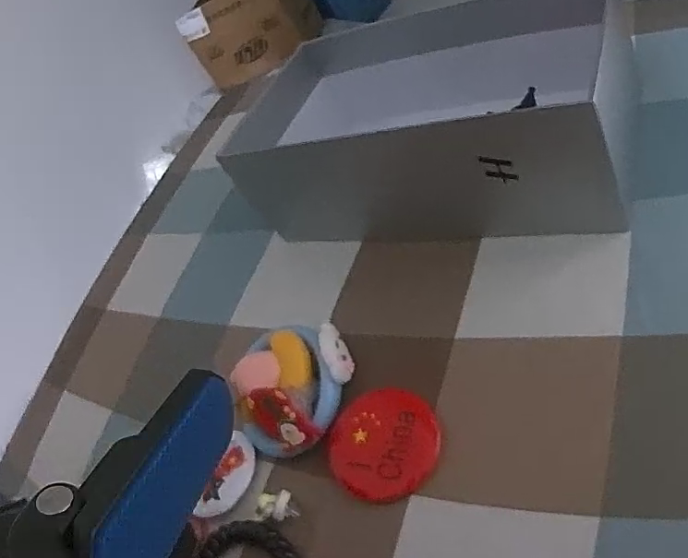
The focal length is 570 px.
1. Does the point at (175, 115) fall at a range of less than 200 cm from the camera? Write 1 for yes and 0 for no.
1
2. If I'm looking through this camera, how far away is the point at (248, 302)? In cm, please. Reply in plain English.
Looks like 29.0 cm.
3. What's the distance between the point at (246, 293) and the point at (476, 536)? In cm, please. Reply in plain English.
approx 17.7 cm
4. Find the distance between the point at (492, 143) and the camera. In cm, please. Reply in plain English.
Depth: 18.6 cm.
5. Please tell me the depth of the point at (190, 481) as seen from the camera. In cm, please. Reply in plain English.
I'd say 9.7 cm.
